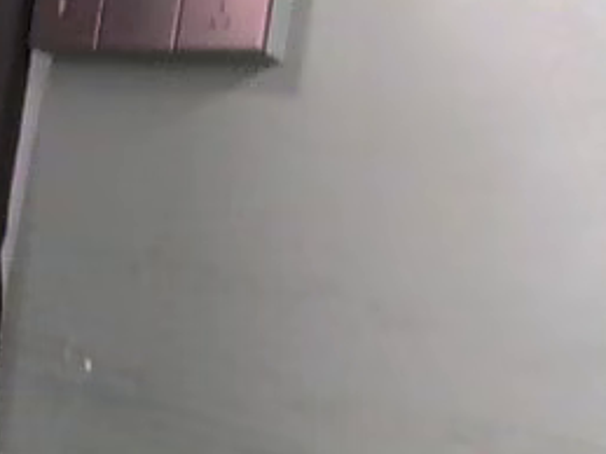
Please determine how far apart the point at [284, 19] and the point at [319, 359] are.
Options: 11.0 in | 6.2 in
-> 11.0 in
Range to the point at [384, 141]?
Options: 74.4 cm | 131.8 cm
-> 74.4 cm
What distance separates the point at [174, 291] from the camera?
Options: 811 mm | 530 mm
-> 811 mm
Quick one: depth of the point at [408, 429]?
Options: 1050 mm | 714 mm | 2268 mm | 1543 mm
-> 714 mm
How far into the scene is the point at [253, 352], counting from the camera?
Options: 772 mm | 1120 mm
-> 772 mm
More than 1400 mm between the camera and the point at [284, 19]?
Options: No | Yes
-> No
